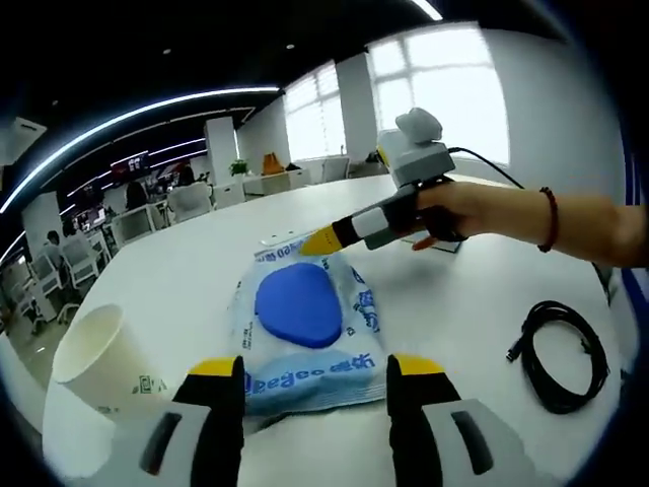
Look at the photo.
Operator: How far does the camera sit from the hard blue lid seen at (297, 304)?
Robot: 18.6 cm
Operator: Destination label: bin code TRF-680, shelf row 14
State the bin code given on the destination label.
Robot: The bin code is TRF-680.
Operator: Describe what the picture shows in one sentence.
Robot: In an office, a hand holding a gripper device with a yellow tip reaches over a pack with a blue lid on a white table, with a cup on the left and a coiled cable on the right.
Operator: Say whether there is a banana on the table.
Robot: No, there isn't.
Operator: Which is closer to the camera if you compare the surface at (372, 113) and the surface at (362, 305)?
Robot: the surface at (362, 305)
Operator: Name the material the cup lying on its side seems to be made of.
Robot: Paper
